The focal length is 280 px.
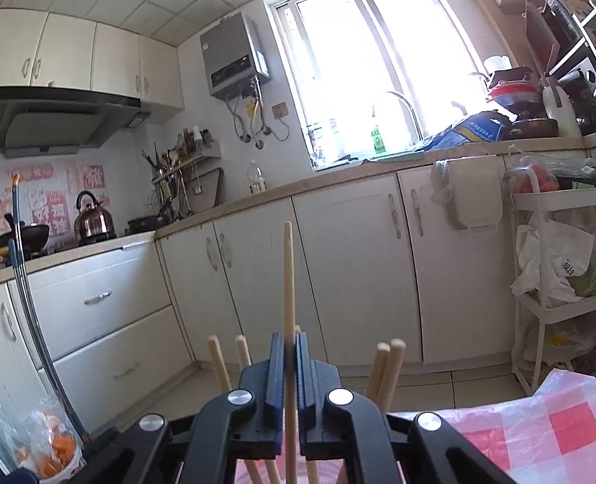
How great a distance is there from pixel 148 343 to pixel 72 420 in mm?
623

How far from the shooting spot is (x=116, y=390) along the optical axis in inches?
34.68

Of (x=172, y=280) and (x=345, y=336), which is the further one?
(x=172, y=280)

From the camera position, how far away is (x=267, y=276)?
3.535 feet

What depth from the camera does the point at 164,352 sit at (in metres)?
1.175

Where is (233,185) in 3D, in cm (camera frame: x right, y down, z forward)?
(-38.9, -35.2, 168.0)

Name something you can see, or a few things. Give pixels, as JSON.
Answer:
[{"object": "white rack trolley", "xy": [553, 314]}]

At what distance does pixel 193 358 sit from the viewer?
52.26 inches

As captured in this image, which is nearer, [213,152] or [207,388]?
[207,388]

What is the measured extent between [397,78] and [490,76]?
546mm

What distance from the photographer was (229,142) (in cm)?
165.7

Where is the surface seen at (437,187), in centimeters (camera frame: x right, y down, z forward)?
(41.0, -17.1, 75.7)

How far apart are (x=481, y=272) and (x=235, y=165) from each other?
1432 millimetres

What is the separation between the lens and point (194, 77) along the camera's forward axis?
1.701 m

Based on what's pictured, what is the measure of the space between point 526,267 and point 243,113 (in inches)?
63.58

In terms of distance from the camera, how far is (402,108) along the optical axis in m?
1.327

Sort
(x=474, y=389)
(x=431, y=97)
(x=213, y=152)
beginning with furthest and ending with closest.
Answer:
1. (x=213, y=152)
2. (x=431, y=97)
3. (x=474, y=389)

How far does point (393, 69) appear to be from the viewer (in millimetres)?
1330
